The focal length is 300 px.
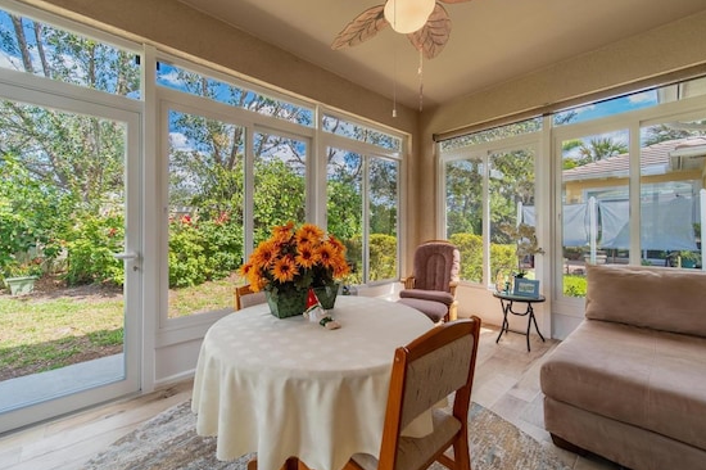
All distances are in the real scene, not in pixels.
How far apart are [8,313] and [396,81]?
378cm

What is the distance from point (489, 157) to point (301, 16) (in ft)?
8.73

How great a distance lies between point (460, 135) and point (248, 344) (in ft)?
12.1

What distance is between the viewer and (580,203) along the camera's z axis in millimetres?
3147

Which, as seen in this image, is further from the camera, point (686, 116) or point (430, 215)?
point (430, 215)

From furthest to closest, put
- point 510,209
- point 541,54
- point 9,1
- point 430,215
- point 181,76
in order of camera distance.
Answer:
1. point 430,215
2. point 510,209
3. point 541,54
4. point 181,76
5. point 9,1

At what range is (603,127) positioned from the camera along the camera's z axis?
2.96 metres

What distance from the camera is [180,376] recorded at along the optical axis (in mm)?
2341

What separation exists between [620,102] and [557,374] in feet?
8.89

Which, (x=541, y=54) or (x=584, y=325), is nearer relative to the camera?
(x=584, y=325)

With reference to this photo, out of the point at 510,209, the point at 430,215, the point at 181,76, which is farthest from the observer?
the point at 430,215

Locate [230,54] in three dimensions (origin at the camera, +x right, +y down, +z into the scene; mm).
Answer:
(-1030, -1509, 2397)

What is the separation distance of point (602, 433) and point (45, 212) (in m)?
3.38

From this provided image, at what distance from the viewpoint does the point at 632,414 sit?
4.92ft

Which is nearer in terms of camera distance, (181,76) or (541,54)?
(181,76)

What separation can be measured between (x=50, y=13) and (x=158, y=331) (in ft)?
7.18

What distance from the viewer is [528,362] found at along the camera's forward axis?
2.78 metres

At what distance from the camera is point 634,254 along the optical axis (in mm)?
2871

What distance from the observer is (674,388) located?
144cm

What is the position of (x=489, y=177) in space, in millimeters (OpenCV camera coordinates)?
(1674, -715, 3748)

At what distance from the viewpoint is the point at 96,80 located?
1.92 meters

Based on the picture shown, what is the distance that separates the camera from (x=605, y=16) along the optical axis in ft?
7.75

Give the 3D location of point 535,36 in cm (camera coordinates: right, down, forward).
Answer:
(158, -173, 260)
